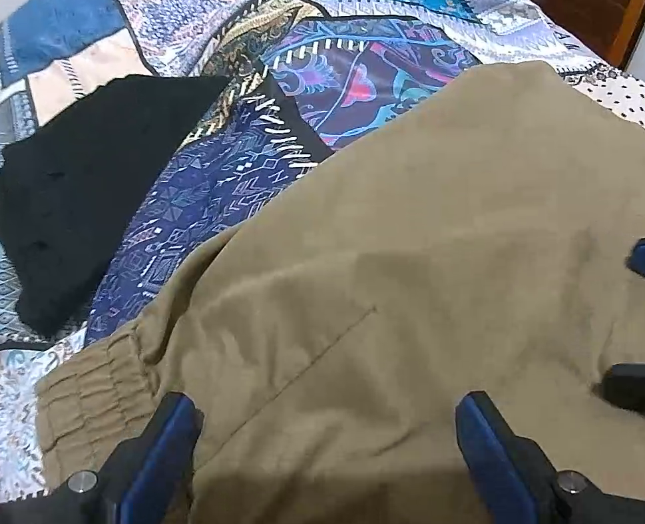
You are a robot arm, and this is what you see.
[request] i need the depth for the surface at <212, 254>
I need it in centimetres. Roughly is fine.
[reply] 15
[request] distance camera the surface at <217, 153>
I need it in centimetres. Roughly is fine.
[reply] 25
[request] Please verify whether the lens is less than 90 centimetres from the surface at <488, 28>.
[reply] Yes.
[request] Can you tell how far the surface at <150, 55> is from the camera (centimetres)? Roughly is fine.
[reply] 46
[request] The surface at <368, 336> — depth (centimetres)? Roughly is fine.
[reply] 11
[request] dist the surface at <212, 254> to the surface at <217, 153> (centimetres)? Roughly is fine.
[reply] 12
